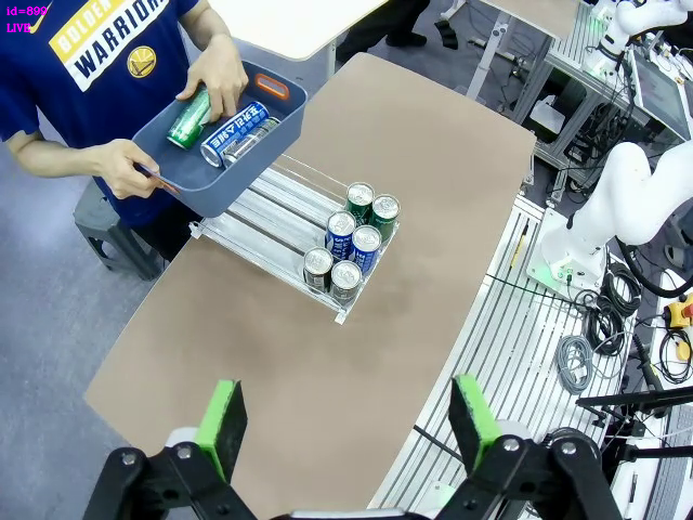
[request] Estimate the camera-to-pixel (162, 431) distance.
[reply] 64.7 cm.
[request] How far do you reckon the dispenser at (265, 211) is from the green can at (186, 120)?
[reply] 28.5 cm.
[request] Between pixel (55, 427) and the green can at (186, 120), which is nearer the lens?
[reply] The green can at (186, 120).
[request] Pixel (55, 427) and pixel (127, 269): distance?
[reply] 86.7 cm.
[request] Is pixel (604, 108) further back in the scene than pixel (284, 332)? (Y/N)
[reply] Y.
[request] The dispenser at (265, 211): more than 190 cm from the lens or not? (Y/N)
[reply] N.
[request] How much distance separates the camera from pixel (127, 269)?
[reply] 167.9 cm.
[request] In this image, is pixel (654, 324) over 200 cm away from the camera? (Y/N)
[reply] N.
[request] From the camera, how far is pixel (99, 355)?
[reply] 150.6 cm.
